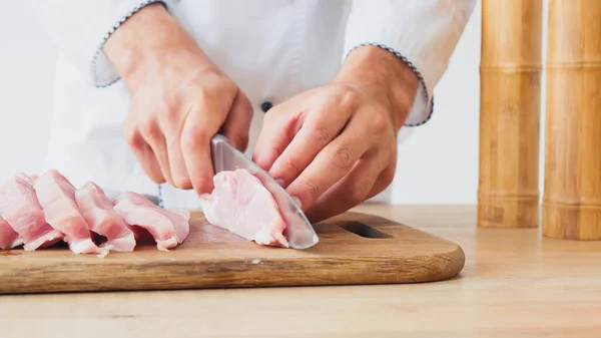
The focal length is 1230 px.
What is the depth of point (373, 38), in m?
1.477
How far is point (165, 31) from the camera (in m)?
1.469
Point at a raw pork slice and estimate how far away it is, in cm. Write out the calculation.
Position in the image: (244, 208)
Opposite edges: (213, 182), (287, 243)
Size in the image = sqrt((287 - 213)^2 + (243 - 182)^2) = 96 px
Real size ≈ 9.8 cm
Depth = focal length * real size / size in the image = 1230 * 9.8 / 96 = 125.6 cm
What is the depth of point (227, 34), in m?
1.661
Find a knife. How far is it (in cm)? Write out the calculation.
Position in the image: (281, 198)
Opposite edges: (213, 136), (316, 243)
Size in the image = sqrt((316 - 213)^2 + (243 - 136)^2) = 149 px
Real size ≈ 14.5 cm
Depth = focal length * real size / size in the image = 1230 * 14.5 / 149 = 119.7 cm
